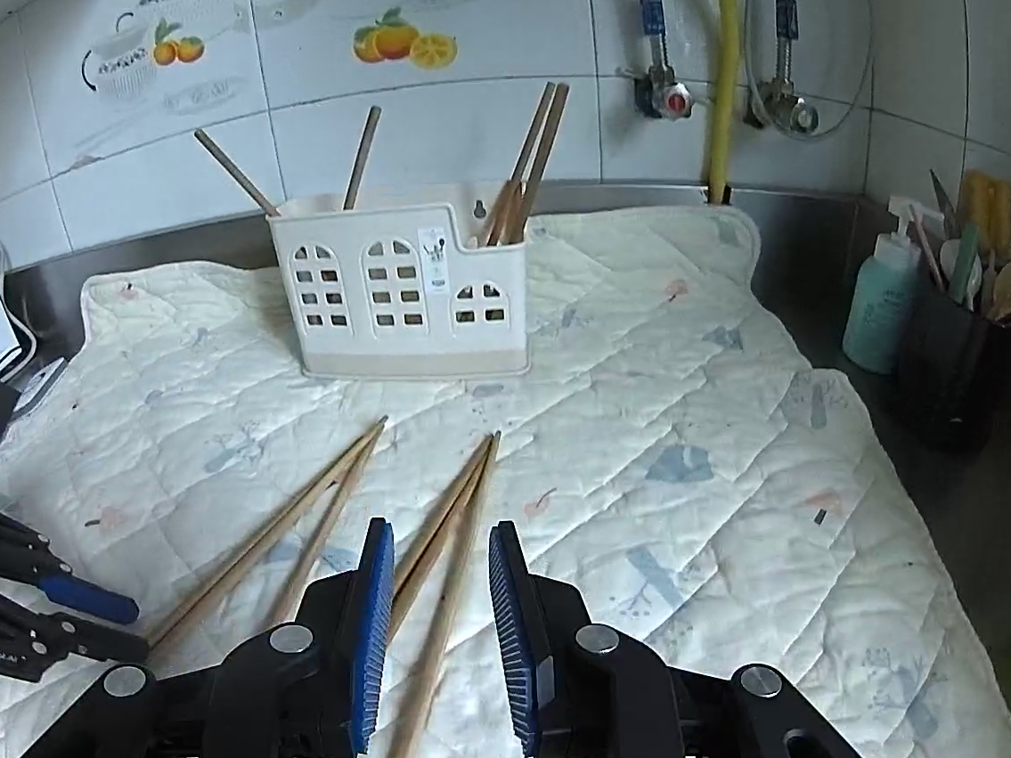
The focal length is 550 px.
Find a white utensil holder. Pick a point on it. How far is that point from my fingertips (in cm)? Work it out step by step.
Where the fingertips would meet: pixel (438, 550), depth ≈ 12.9 cm
White utensil holder: pixel (394, 293), depth ≈ 40.6 cm
Ahead = object depth − fingertip depth = 40.6 − 12.9 = 27.7 cm
Right of the fingertips ≈ -3.1 cm
Down from the fingertips ≈ -11.6 cm
Distance = √(ahead² + right² + down²) = √(27.7² + (-3.1)² + (-11.6)²) = 30.2 cm
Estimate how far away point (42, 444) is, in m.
0.426
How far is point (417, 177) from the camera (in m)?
0.528
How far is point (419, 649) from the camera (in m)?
0.244
